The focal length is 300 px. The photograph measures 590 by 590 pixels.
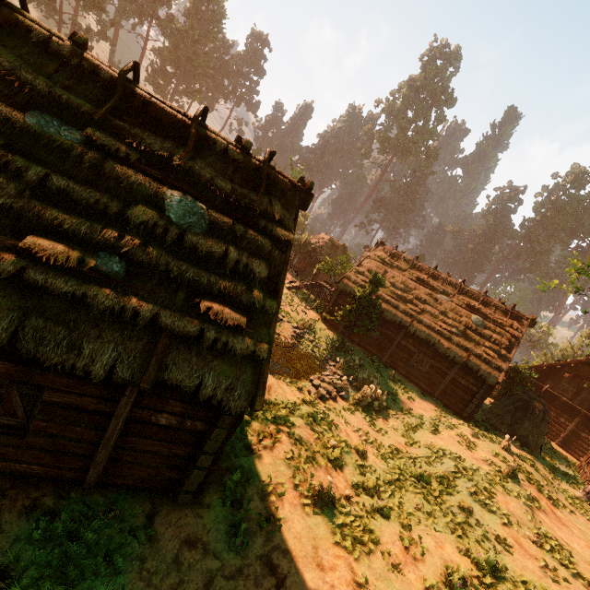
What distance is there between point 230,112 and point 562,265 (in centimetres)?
8210

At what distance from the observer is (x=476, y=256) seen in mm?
67438

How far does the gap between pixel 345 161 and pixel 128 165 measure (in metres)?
80.3

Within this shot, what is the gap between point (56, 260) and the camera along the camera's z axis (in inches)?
194

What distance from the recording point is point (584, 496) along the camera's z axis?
14578 millimetres

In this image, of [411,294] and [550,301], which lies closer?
[411,294]

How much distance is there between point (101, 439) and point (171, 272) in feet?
11.9

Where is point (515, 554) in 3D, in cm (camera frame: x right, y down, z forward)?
(636, 747, 849)

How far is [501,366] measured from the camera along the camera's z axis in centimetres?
1848

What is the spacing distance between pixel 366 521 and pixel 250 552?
3.51 meters

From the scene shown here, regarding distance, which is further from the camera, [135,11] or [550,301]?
[550,301]

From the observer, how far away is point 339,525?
7.78 m

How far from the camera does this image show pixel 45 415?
215 inches

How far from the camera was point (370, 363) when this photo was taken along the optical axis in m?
21.2

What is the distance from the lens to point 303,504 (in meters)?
7.99

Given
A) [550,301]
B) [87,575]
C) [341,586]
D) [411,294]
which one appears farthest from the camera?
[550,301]

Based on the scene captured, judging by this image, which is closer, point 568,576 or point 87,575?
point 87,575

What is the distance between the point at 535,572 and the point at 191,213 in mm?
12904

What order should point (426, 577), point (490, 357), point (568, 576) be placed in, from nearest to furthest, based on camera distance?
point (426, 577) < point (568, 576) < point (490, 357)

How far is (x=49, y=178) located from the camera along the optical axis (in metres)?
5.32

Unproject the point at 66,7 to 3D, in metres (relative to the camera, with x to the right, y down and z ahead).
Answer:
(-52.26, -65.77, 67.56)

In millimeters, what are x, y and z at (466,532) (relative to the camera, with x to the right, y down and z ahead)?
(5185, 7198, 8945)

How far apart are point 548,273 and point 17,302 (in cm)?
8845
